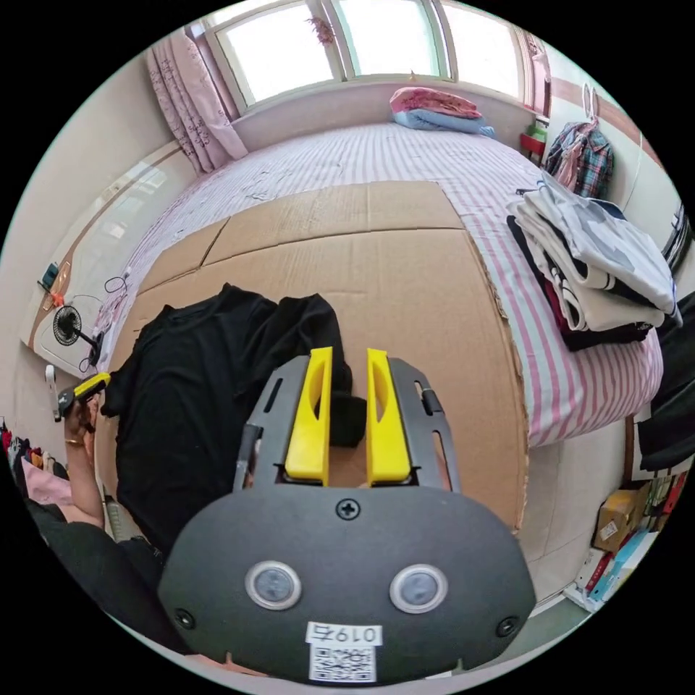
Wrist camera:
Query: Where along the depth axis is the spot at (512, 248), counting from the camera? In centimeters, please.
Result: 29.3 centimeters from the camera.
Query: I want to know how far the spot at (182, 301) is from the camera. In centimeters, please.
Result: Looks like 38.3 centimeters.
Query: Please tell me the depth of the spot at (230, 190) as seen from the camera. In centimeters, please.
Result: 73.3 centimeters.
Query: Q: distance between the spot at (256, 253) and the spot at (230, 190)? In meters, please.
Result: About 0.820 meters apart.
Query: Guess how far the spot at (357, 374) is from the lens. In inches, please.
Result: About 9.2 inches from the camera.
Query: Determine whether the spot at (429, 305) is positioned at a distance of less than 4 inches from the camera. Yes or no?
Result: No
